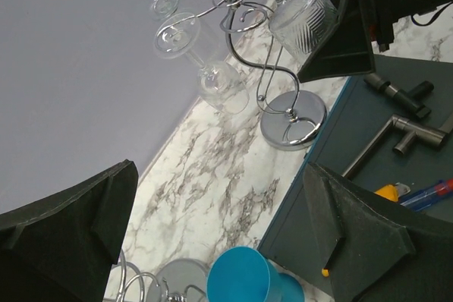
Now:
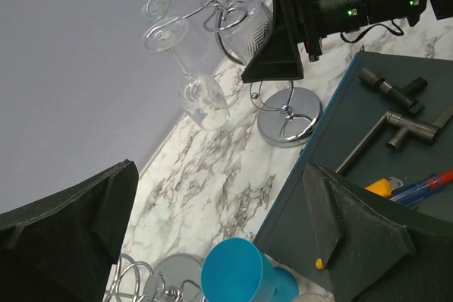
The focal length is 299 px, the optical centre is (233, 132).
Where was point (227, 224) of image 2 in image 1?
[230, 228]
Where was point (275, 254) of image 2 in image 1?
[280, 260]
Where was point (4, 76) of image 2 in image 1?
[4, 79]
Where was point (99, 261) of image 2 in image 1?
on the gripper
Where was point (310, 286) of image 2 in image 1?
[316, 293]
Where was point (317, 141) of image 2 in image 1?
[322, 145]
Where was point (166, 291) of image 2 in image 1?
[170, 297]
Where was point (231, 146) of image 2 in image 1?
[234, 148]
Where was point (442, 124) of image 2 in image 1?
[450, 129]
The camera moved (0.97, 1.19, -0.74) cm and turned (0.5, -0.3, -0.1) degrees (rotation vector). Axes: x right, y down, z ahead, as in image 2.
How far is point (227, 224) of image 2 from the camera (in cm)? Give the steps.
In image 1: (230, 228)
Lens distortion: small
Without the rotation = (230, 228) rotated by (-0.5, 0.3, 0.1) degrees = (231, 231)
Disparity in y = 231 - 224 = 7 px, too small to triangulate
Depth by eye ≈ 58.0 cm
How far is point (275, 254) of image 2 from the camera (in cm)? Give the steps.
In image 1: (280, 260)
Lens distortion: small
Without the rotation = (280, 260) rotated by (-0.5, 0.3, 0.1) degrees = (282, 263)
Disparity in y = 263 - 254 = 9 px, too small to triangulate
Depth by eye ≈ 46.7 cm
